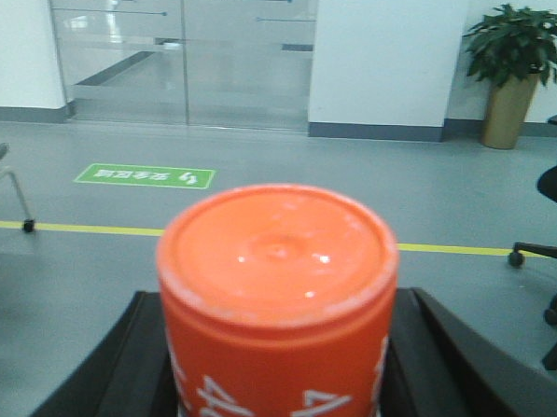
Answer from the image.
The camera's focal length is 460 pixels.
So how far away from us is point [235, 268] in this picture?
1: 8.4 centimeters
2: 4.2 centimeters
1
How distant is point [348, 258] from the orange capacitor at pixel [277, 257]?
1.3 centimeters
What is the distance between the camera and point [56, 95]?
1: 338.6 centimeters
2: 163.6 centimeters
3: 79.0 centimeters
1
please estimate depth for the orange capacitor at pixel [277, 257]
1: 8.7 centimeters
2: 6.0 centimeters
1
Depth estimate for point [339, 206], please.
1: 10.0 centimeters
2: 6.0 centimeters
3: 16.8 centimeters
4: 28.2 centimeters
1
Judging by depth only, is point [348, 258] nearer to the viewer than point [401, 89]?
1: Yes
2: No
1
